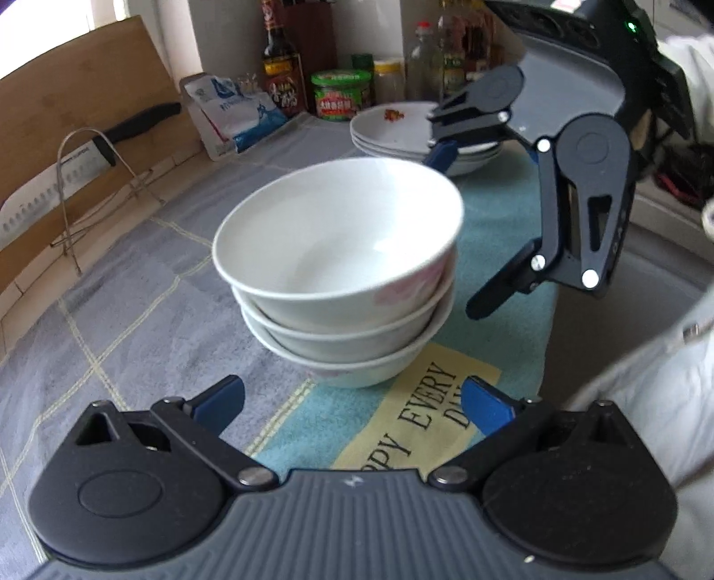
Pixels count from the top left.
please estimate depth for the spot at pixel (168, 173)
Approximately 0.452 metres.
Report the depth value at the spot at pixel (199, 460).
Approximately 0.066 metres.
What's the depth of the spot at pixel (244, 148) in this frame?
Approximately 0.459 metres.
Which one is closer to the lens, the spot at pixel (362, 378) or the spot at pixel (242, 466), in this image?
The spot at pixel (242, 466).
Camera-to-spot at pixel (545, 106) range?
Approximately 0.136 metres.
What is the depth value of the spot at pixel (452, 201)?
Approximately 0.135 metres.
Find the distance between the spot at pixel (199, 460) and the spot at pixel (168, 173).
Approximately 0.530 metres.
